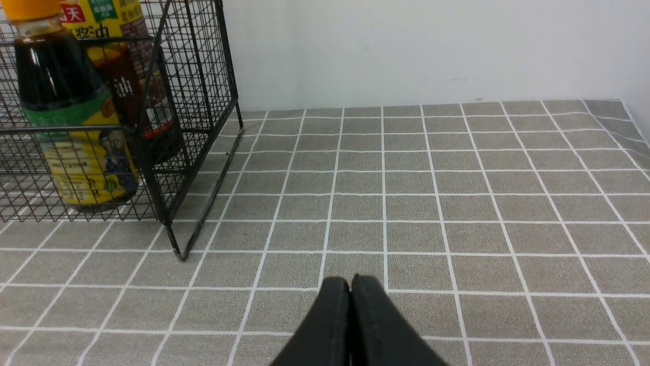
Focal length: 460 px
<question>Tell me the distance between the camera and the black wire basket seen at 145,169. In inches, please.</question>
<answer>12.7 in</answer>
